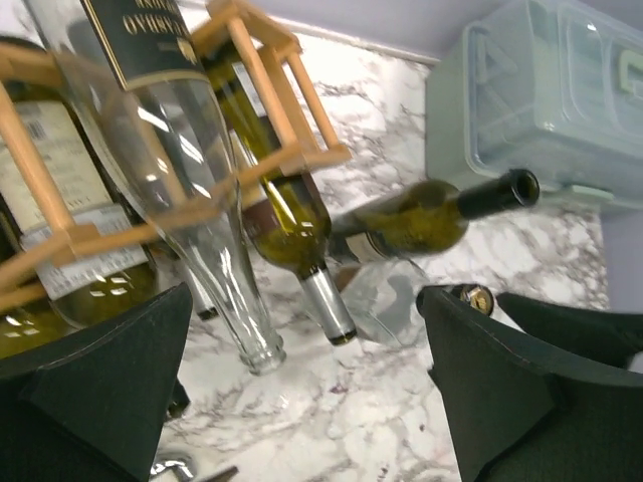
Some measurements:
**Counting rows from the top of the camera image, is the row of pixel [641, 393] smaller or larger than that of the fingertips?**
larger

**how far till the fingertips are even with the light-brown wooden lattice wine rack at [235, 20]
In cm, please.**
21.3

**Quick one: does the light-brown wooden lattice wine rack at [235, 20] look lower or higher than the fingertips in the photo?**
higher

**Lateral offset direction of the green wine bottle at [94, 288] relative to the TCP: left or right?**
left

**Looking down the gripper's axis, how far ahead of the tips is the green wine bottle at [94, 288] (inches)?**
2.7

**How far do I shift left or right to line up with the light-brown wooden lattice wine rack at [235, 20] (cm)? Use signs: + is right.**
-5.5

